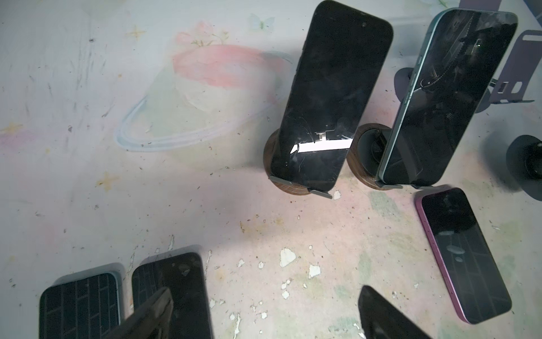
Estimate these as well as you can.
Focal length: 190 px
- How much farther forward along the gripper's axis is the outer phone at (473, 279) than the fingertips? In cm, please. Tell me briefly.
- 9.7 cm from the fingertips.
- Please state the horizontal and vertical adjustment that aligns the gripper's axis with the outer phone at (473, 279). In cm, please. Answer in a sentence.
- Go 26.2 cm right and 11.3 cm down.
